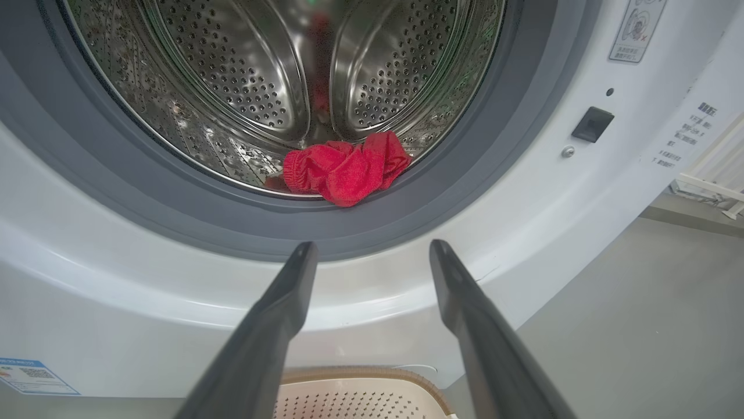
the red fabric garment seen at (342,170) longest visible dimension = 11.9 cm
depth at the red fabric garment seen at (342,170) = 24.0 cm
